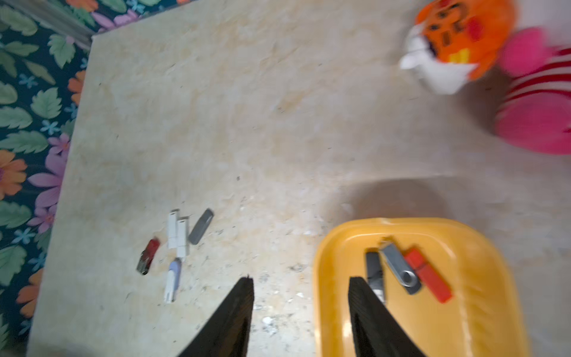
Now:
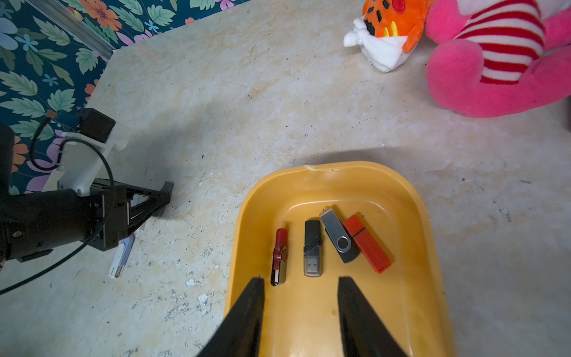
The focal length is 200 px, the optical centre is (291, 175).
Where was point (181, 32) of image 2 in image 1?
[177, 17]
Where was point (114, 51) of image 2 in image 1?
[94, 37]
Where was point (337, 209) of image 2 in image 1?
[395, 241]
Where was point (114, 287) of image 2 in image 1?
[172, 310]
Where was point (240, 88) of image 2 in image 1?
[267, 98]
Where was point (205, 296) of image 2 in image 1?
[270, 319]
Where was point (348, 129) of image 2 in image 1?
[399, 155]
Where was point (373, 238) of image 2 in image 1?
[435, 272]
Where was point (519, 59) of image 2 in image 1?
out of view
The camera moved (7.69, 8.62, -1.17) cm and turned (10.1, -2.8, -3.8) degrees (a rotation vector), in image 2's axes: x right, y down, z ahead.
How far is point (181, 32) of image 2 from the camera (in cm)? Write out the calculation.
Match in image 1: (177, 17)
Lens distortion: small, but non-square pixels can throw off triangulation
Depth ≈ 52.6 cm
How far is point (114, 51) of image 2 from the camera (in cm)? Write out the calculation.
Match in image 1: (94, 37)
Lens distortion: small, but non-square pixels can throw off triangulation
Depth ≈ 64.2 cm
